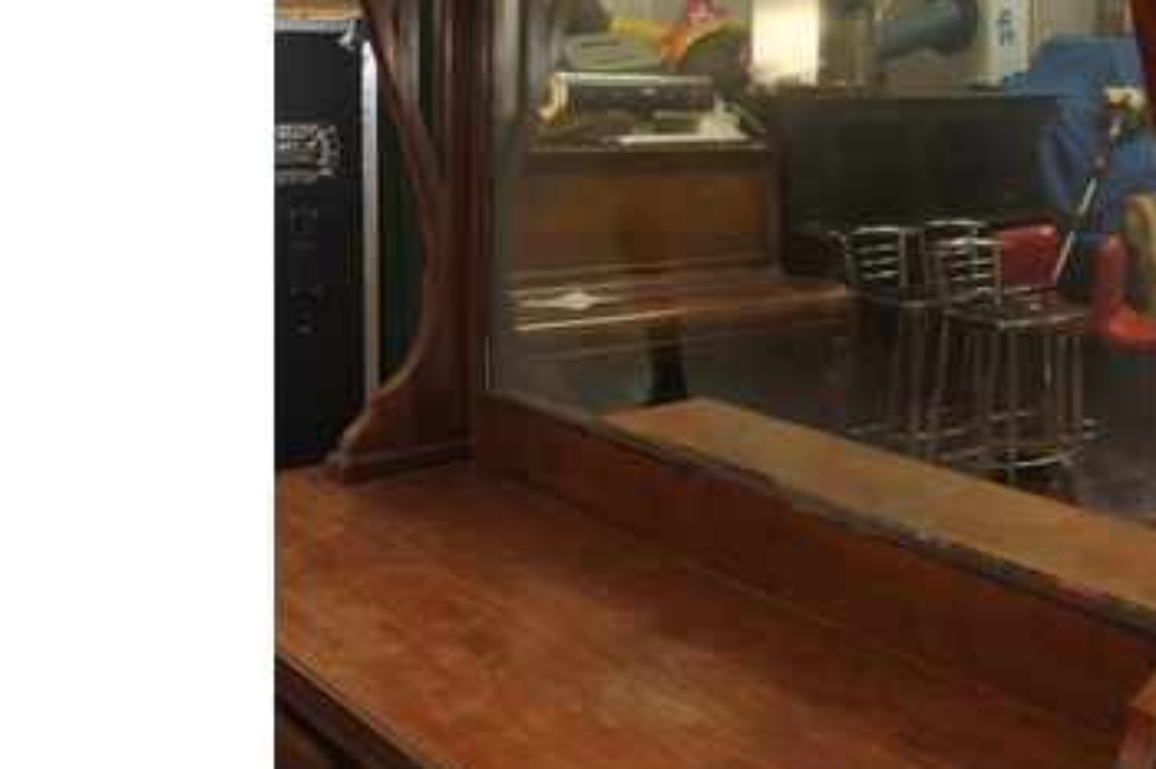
Seen from the camera, the black speaker cabinet seen at (322,232) lies at a depth of three hundred twenty centimetres.
